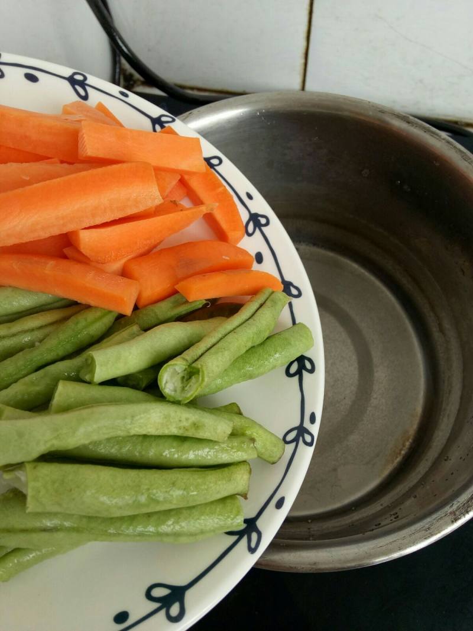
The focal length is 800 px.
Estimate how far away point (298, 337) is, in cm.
23.3
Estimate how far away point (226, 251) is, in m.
0.242
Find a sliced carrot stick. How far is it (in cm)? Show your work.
Pixel: (133, 234)
Endpoints: (77, 248), (213, 210)
Size in pixels = √((213 − 77)² + (248 − 210)²) = 141 px
True size ≈ 4.1 cm
Depth = focal length × true size / size in pixels = 800 × 4.1 / 141 = 23.3 cm
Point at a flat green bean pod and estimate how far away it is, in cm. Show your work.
Pixel: (123, 487)
Endpoints: (3, 476), (248, 485)
Size in pixels = √((248 − 3)² + (485 − 476)²) = 245 px
True size ≈ 5.9 cm
Depth = focal length × true size / size in pixels = 800 × 5.9 / 245 = 19.3 cm
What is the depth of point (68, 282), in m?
0.224
